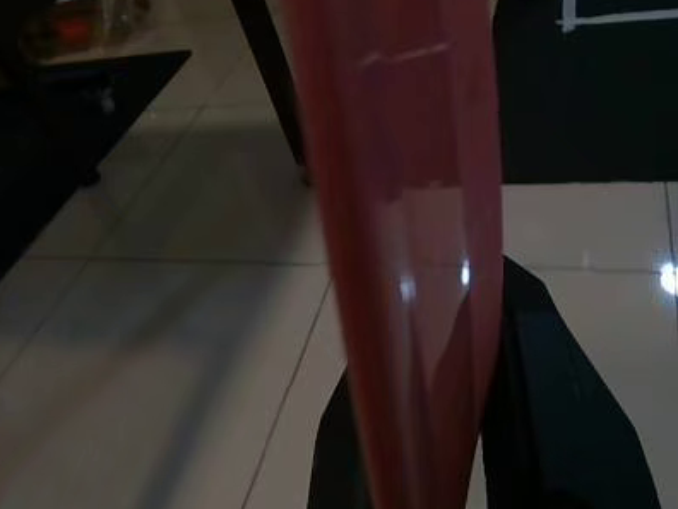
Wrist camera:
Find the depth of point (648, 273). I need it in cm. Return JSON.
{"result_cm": 101.9}
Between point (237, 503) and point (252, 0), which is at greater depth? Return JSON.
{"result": "point (252, 0)"}
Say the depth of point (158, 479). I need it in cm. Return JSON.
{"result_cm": 101.7}
